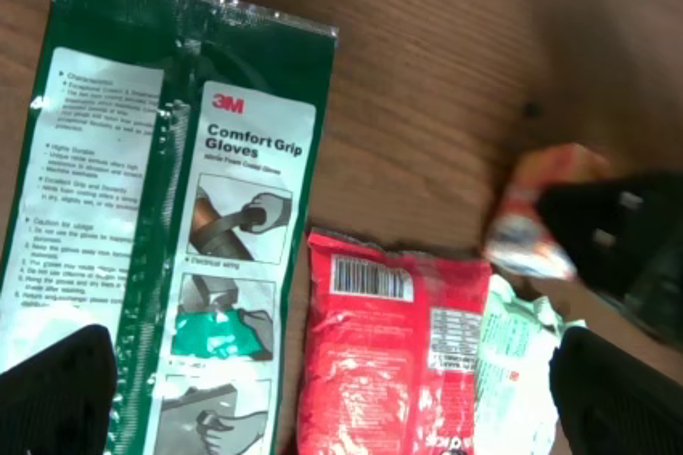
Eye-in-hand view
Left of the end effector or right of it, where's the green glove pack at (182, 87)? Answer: left
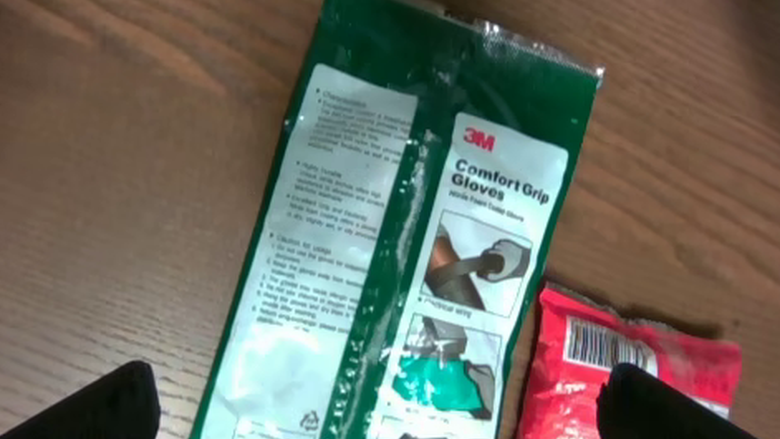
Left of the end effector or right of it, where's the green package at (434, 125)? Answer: right
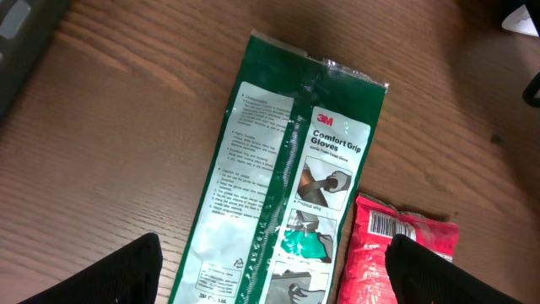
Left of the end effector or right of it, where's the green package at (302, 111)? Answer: right
